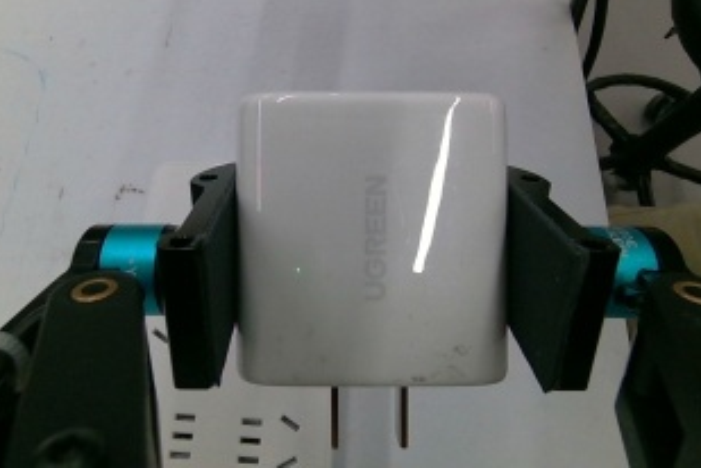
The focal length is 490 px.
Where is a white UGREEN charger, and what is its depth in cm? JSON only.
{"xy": [370, 169], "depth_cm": 7.6}
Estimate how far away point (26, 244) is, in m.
0.24
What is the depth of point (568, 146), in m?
0.26
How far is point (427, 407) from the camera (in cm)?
21.1
